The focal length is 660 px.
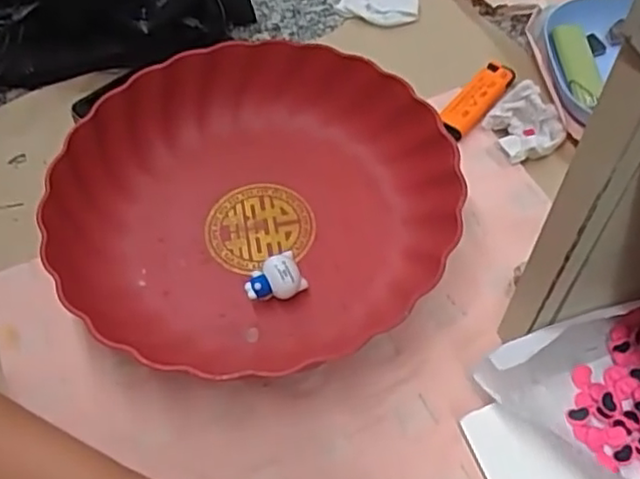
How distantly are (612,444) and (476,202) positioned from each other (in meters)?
0.171

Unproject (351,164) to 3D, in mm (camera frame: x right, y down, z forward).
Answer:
(22, -52, 461)

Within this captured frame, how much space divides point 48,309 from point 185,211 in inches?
4.19

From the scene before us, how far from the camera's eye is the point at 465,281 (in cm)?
41.0

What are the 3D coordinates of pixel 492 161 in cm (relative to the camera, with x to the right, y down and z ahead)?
(12.0, -5.4, 45.7)

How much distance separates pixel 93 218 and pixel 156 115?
0.091 m

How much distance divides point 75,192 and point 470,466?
0.934 ft

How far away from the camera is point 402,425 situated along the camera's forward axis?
356mm

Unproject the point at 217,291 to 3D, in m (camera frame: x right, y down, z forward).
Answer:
(-0.064, 0.032, 0.407)

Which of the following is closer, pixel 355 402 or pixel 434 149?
pixel 355 402

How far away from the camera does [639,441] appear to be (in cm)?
32.3

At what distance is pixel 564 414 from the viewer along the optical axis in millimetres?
342

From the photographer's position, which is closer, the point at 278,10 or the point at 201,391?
the point at 201,391

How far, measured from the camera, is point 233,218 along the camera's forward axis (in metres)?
0.437

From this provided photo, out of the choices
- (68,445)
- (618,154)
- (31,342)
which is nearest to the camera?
(618,154)

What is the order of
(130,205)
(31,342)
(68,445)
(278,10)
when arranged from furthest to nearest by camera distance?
(278,10) → (130,205) → (31,342) → (68,445)

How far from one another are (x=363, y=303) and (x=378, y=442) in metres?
0.081

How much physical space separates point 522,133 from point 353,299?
17.8cm

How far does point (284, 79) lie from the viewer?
1.568 feet

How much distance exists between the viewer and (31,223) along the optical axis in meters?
0.449

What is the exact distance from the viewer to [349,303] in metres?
0.393

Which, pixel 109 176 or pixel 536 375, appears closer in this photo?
pixel 536 375

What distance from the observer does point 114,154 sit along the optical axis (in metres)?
0.441
